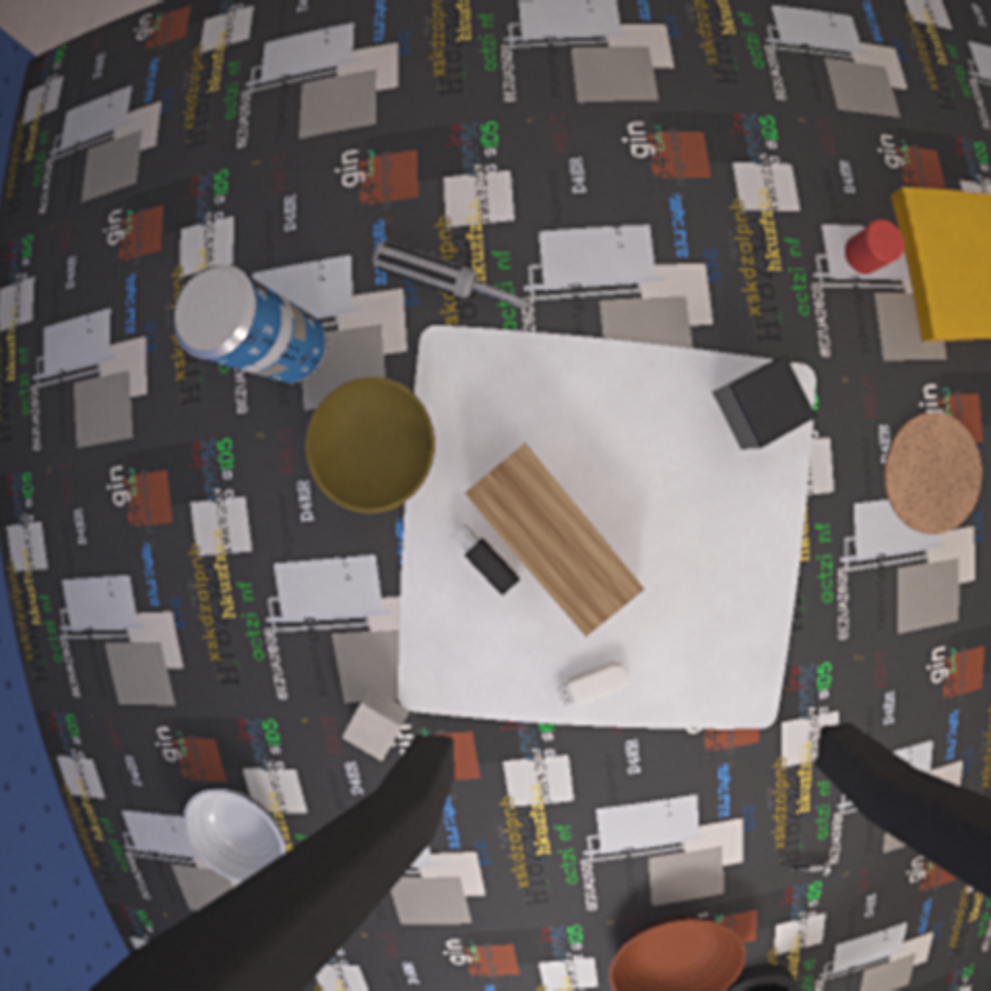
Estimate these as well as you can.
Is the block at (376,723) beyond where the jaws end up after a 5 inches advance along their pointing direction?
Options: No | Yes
Yes
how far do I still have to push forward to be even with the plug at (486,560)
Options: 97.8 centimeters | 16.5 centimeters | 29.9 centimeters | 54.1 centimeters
29.9 centimeters
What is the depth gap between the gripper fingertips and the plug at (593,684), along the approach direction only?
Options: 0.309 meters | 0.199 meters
0.309 meters
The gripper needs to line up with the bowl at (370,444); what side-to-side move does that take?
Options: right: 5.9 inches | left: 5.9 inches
left: 5.9 inches
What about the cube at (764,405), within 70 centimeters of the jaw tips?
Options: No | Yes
Yes
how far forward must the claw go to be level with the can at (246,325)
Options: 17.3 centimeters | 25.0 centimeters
17.3 centimeters
